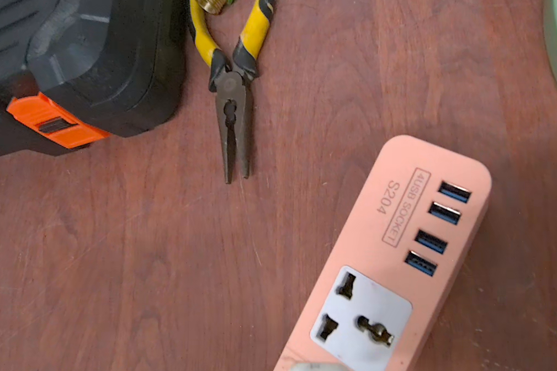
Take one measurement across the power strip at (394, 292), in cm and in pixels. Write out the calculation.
Real span ~ 5.0 cm
Opposite edges: (327, 259), (437, 313)
Span in the image = sqrt((437 - 327)**2 + (313 - 259)**2) = 123 px
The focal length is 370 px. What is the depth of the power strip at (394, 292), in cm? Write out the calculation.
Distance = focal length * real span / span in the image = 370 * 5.0 / 123 = 15.0 cm
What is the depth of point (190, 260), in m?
0.24
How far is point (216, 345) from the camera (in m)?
0.22
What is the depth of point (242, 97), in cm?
24.3
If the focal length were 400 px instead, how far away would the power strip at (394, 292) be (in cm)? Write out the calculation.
Distance = focal length * real span / span in the image = 400 * 5.0 / 123 = 16.3 cm
